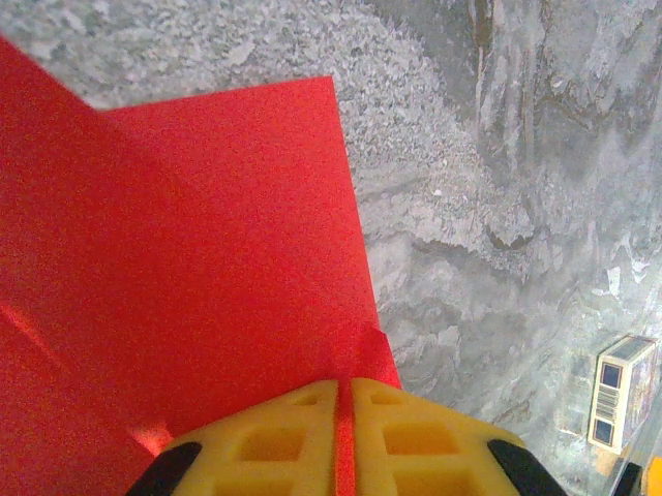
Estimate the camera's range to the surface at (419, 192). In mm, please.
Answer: 111 mm.
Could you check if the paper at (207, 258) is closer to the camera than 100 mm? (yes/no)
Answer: Yes
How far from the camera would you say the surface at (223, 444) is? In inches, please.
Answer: About 2.5 in from the camera.
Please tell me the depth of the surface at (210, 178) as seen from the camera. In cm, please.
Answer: Roughly 6.9 cm.
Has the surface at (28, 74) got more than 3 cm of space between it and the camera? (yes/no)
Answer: Yes
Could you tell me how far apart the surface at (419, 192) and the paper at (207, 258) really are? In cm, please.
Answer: About 6.3 cm apart.
